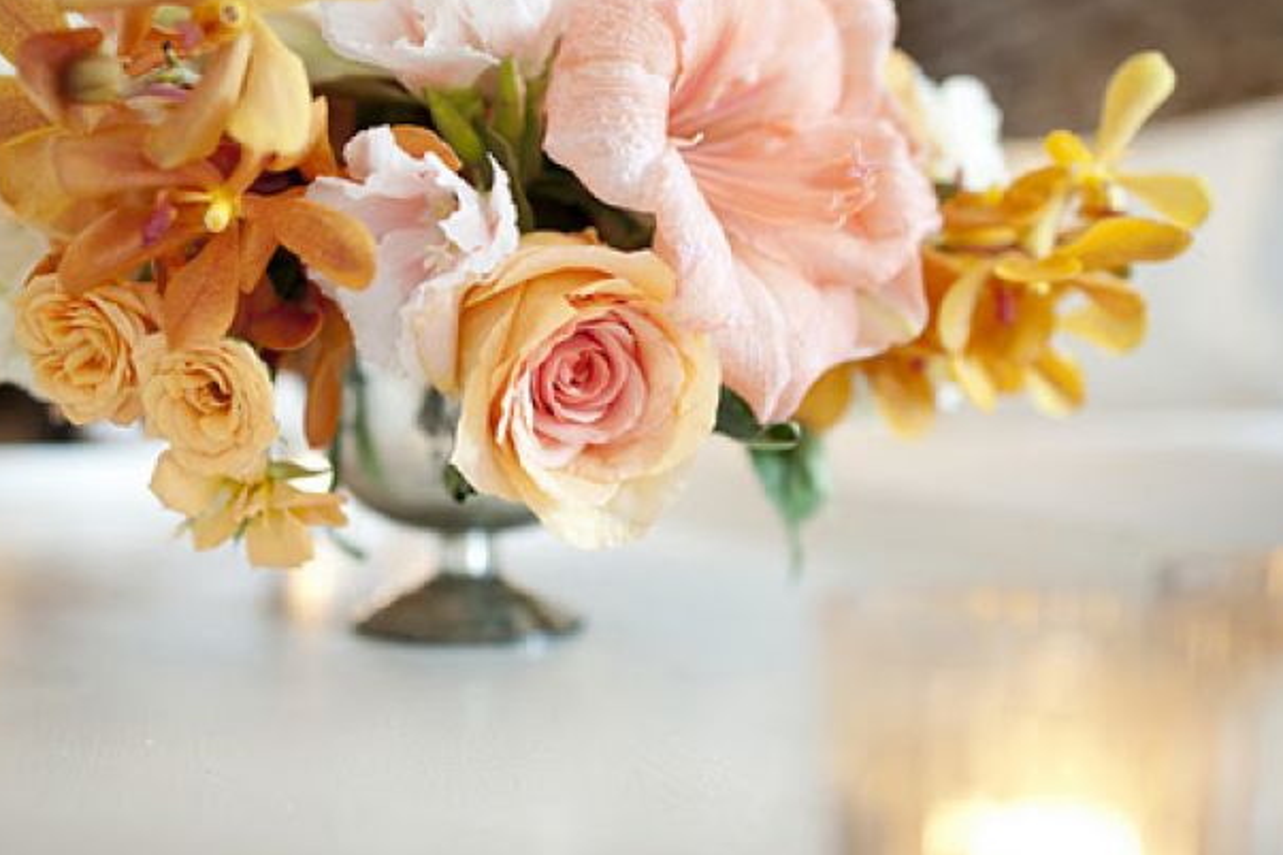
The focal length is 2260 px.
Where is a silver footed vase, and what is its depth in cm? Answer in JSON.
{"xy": [429, 502], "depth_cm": 72.0}
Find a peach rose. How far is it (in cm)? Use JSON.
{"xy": [580, 389], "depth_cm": 55.5}
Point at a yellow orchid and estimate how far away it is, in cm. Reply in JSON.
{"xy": [1034, 271], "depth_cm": 63.6}
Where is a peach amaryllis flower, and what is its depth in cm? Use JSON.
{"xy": [742, 126], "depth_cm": 59.9}
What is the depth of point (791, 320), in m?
0.58
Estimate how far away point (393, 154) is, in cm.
55.6
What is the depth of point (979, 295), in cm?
65.7
